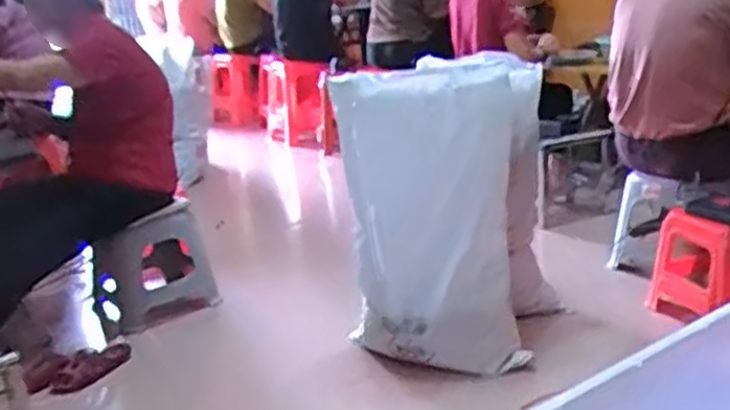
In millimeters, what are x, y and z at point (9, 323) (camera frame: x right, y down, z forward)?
(-931, 311, 2048)

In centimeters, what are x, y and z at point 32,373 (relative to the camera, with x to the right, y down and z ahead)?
(-84.0, 42.7, 197.6)

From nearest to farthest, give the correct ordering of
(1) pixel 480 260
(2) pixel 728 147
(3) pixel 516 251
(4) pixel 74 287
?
(1) pixel 480 260 → (3) pixel 516 251 → (2) pixel 728 147 → (4) pixel 74 287

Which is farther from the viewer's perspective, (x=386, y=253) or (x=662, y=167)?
(x=662, y=167)

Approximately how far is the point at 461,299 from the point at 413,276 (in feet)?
0.412

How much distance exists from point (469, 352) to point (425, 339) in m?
0.108

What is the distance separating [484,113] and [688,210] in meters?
0.656

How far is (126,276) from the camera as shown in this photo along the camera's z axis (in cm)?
233.7

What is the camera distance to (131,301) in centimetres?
241.9

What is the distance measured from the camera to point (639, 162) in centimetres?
233.7

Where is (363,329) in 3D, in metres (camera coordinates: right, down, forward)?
(-0.004, 0.322, 2.009)

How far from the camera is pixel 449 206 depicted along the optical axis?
1829 millimetres

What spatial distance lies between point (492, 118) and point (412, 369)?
0.642 metres

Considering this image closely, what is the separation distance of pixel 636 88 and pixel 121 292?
1.627 m

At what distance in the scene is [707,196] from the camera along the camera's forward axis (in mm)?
2110

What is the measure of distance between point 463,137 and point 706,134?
0.840m

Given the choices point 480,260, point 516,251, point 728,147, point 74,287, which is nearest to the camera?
point 480,260

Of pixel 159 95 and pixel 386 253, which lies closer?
pixel 386 253

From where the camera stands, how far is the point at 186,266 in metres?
2.565

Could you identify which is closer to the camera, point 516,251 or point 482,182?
point 482,182

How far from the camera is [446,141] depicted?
71.03 inches

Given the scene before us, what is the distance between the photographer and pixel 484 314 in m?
1.837

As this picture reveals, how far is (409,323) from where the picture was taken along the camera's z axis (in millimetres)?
1848
